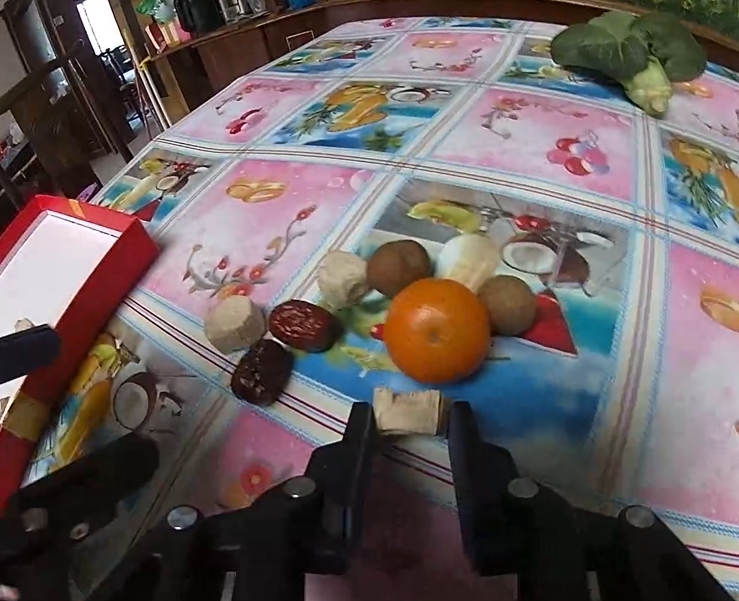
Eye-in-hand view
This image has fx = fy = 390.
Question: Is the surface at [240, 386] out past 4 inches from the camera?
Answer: yes

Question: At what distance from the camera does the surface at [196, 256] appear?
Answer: The surface at [196, 256] sits about 8.3 inches away.

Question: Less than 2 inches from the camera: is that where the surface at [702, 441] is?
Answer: no

